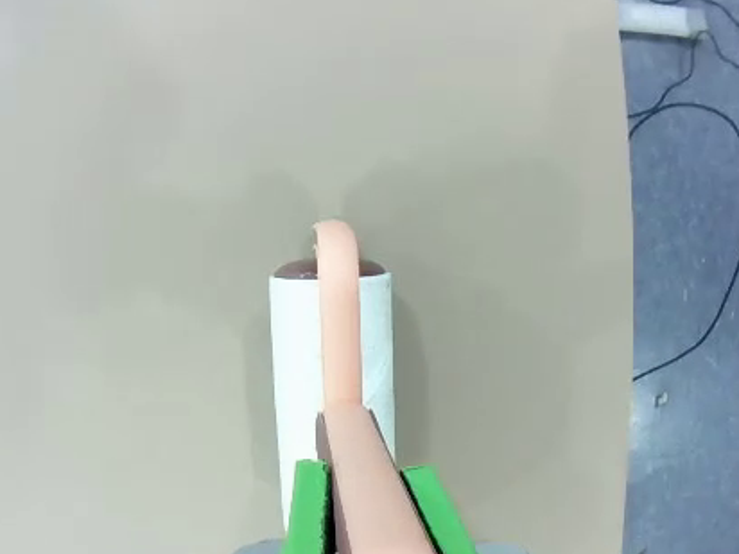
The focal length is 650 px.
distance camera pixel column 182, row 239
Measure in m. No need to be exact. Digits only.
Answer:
0.27
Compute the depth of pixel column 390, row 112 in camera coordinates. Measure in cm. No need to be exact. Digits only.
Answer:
27
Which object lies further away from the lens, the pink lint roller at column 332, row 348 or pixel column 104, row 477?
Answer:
pixel column 104, row 477
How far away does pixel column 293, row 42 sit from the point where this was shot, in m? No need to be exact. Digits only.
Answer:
0.27
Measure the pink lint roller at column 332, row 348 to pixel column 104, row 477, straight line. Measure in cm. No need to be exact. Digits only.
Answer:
17
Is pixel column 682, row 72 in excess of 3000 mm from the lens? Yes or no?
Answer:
No
